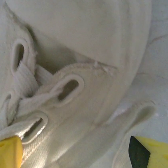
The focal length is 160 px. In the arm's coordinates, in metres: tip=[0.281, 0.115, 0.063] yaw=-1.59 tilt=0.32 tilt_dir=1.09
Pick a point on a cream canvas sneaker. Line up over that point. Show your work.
Cream canvas sneaker: pixel (79, 33)
Spot straight below the gripper: (89, 113)
Gap right in the image: about -0.010 m
Gap up in the image: about 0.063 m
Image right, in the arm's axes = (cos(yaw), sin(yaw)) = (cos(-1.59), sin(-1.59)) = (-0.019, -1.000)
Image up, in the arm's axes = (-sin(yaw), cos(yaw)) = (1.000, -0.019)
Move = gap right * image right + gap up * image up = -0.010 * (-0.019, -1.000) + 0.063 * (1.000, -0.019) = (0.063, 0.009) m
Target = tip + move = (0.281, 0.115) + (0.063, 0.009) = (0.344, 0.124) m
Length of the move = sqrt(0.063^2 + 0.009^2) = 0.064 m
Lined up before the move (within 0.02 m)? 0.064 >= 0.02, so no
